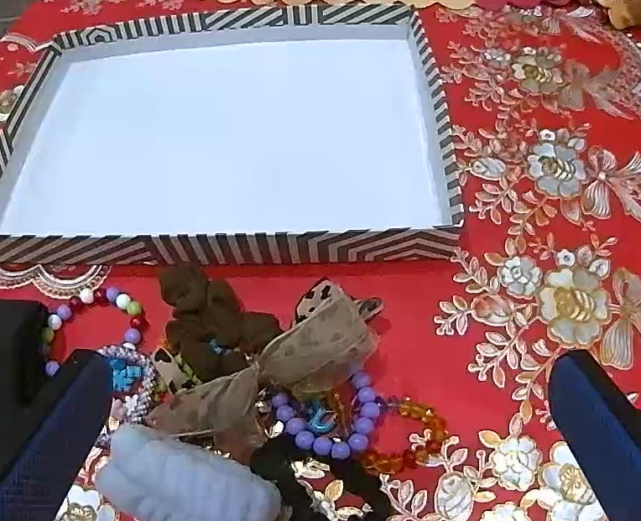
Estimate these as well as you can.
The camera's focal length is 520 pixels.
more distant: the surface at (x=409, y=176) or the surface at (x=385, y=349):
The surface at (x=409, y=176).
depth reading for the surface at (x=132, y=149):
14.3 in.
farther target (the surface at (x=12, y=362), the surface at (x=77, y=341)):
The surface at (x=77, y=341).
depth of the surface at (x=556, y=263):
11.8 in.
the surface at (x=330, y=251) observed depth:
11.5 in.
